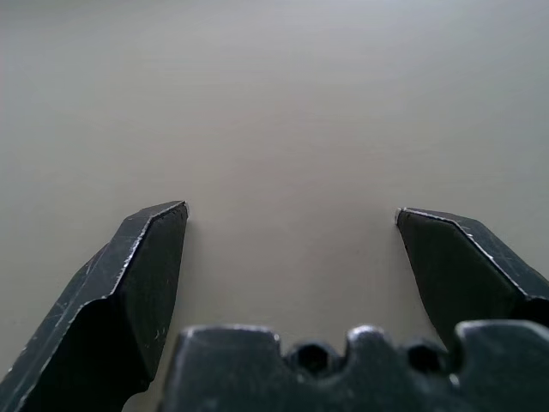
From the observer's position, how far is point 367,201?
0.109m

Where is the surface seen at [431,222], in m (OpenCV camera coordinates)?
(0.039, 0.004, 0.082)

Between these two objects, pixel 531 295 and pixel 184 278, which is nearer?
pixel 531 295

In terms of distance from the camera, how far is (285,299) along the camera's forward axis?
96 millimetres

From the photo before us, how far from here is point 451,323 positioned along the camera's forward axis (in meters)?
0.074

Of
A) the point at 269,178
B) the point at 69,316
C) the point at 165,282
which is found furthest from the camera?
the point at 269,178

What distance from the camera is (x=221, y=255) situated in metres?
0.102

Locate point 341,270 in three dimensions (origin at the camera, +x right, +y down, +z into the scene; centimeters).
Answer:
(2.1, 1.9, 9.9)

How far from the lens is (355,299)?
9.6cm

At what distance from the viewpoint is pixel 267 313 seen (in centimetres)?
9.5

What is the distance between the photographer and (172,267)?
0.083 meters

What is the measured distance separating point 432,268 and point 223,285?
0.184ft

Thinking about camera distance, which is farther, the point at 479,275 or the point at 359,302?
the point at 359,302

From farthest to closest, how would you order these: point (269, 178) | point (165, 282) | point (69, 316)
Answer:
1. point (269, 178)
2. point (165, 282)
3. point (69, 316)

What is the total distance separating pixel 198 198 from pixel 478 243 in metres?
0.079

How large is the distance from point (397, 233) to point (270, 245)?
3.9cm

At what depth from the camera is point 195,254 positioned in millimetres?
102

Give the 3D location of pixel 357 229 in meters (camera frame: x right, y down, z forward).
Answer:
(0.027, 0.007, 0.105)

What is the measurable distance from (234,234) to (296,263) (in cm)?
2.1

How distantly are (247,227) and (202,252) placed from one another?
0.016 metres

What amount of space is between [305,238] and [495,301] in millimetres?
53

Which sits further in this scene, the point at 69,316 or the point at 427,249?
the point at 427,249

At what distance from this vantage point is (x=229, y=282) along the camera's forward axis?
0.323 feet
